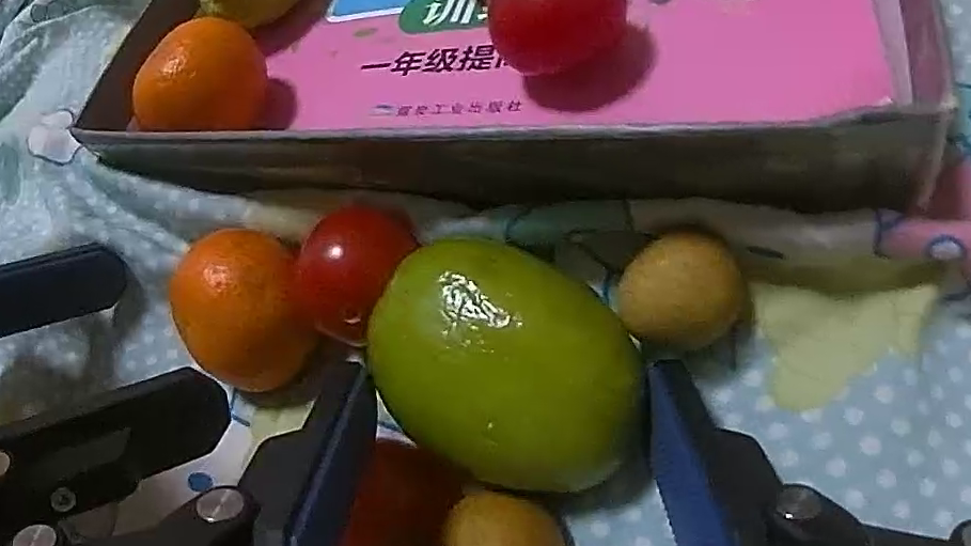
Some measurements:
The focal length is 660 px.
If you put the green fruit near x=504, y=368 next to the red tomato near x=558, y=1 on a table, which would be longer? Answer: the green fruit
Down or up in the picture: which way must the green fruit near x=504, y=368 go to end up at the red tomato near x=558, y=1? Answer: up
